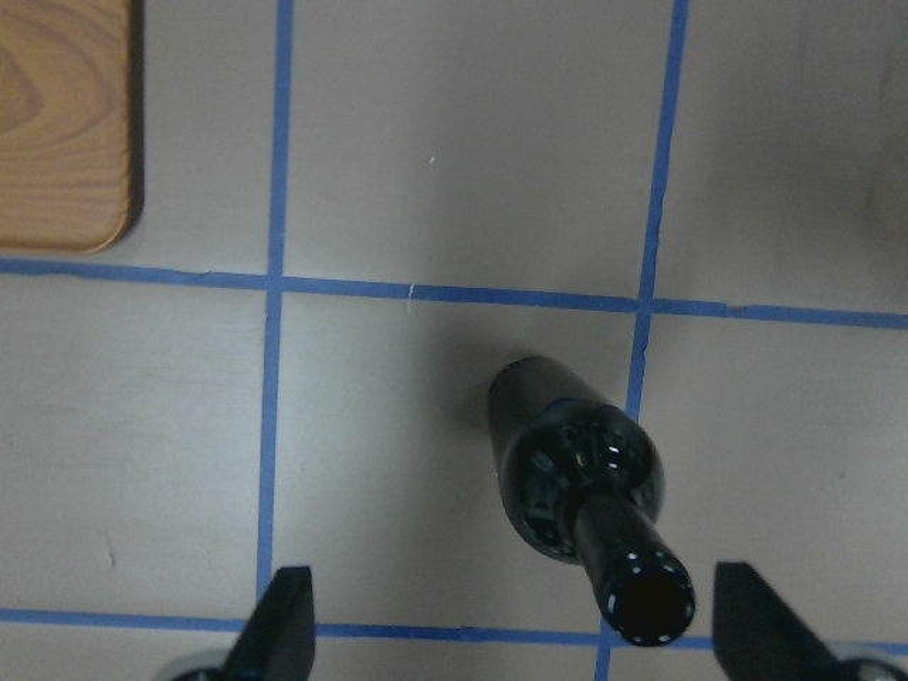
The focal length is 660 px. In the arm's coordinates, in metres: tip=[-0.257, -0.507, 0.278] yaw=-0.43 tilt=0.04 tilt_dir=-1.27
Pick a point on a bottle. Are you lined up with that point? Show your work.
Bottle: pixel (578, 467)
Where the gripper would land: (465, 373)
Offset right in the picture ≈ 0.038 m
Offset up in the picture ≈ -0.007 m
Picture right, in the arm's axes = (cos(yaw), sin(yaw)) = (cos(-0.43), sin(-0.43)) = (0.909, -0.417)
Picture up, in the arm's axes = (-sin(yaw), cos(yaw)) = (0.417, 0.909)
Move = offset right × picture right + offset up × picture up = 0.038 × (0.909, -0.417) + (-0.007) × (0.417, 0.909) = (0.032, -0.022) m
New position = tip + move = (-0.257, -0.507) + (0.032, -0.022) = (-0.225, -0.529) m
Distance to move = √(0.032² + (-0.022)²) = 0.039 m
Lined up (within 0.02 m)? 0.039 ≥ 0.02, so no
